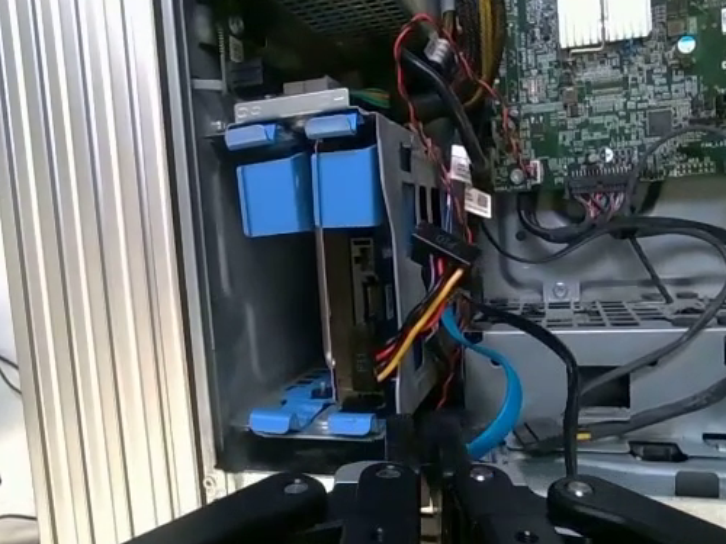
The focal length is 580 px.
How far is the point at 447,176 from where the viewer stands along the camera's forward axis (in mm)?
270

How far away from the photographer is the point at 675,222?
0.942 ft

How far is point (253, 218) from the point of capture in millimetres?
212

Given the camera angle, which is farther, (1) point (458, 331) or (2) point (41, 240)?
(2) point (41, 240)

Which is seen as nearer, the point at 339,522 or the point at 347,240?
the point at 339,522

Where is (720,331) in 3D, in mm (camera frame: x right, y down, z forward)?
(139, 23, 216)

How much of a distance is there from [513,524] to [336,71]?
10.47 inches

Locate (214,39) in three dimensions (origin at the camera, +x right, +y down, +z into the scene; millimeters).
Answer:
(-59, -92, 229)

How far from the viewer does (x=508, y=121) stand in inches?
12.16

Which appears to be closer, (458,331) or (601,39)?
(458,331)

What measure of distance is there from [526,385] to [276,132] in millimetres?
145

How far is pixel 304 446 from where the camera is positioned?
212mm

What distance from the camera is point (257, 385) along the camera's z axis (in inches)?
9.84

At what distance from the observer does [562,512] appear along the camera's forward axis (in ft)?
0.334

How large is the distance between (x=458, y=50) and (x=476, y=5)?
2.1 centimetres

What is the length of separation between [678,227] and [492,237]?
0.097m

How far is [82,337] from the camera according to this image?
17.90 inches

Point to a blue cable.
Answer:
(513, 395)
